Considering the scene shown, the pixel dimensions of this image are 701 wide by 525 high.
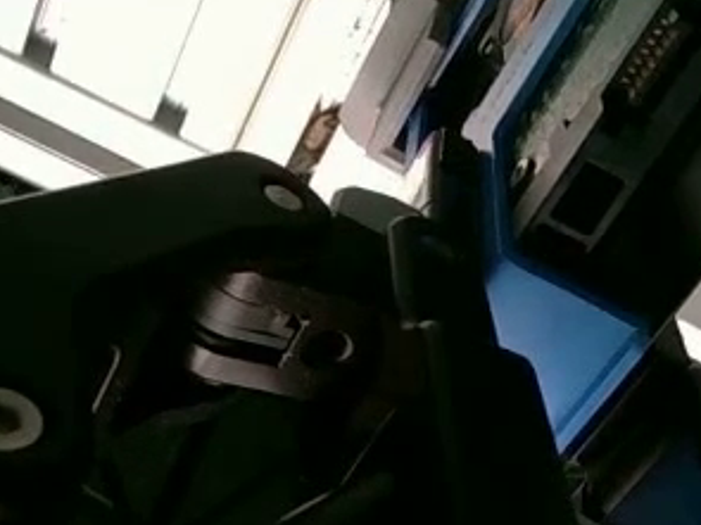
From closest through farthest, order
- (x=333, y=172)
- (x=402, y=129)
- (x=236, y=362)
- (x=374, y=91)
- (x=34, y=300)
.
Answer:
(x=34, y=300)
(x=236, y=362)
(x=402, y=129)
(x=374, y=91)
(x=333, y=172)

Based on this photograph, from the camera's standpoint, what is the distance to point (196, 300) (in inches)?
4.16

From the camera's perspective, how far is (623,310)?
12.3 cm

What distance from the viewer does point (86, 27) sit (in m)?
0.273

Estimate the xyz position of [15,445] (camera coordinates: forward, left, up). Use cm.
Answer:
(6.7, 2.3, -1.3)

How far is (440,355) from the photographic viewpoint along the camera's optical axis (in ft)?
0.308

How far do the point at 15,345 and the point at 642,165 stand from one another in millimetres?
77

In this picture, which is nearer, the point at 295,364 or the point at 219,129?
the point at 295,364

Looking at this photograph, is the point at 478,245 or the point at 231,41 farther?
the point at 231,41

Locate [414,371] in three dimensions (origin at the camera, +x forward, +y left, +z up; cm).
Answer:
(9.4, -0.7, -1.1)

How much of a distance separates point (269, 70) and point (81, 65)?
5.4 cm

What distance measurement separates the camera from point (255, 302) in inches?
4.23

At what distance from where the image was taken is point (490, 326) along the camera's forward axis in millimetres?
104

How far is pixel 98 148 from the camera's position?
291 mm

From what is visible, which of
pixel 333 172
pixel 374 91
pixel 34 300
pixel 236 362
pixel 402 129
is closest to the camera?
pixel 34 300

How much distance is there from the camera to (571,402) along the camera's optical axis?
5.11 inches

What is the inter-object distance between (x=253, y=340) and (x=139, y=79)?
0.186 meters

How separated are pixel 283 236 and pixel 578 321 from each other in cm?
4.2

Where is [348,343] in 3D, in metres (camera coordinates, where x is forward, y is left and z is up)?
(0.112, 0.000, -0.010)

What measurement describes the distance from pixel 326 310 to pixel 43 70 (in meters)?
0.200

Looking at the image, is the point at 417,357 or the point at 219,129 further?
the point at 219,129

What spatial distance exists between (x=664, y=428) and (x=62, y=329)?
79 millimetres

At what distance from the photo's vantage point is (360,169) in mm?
282
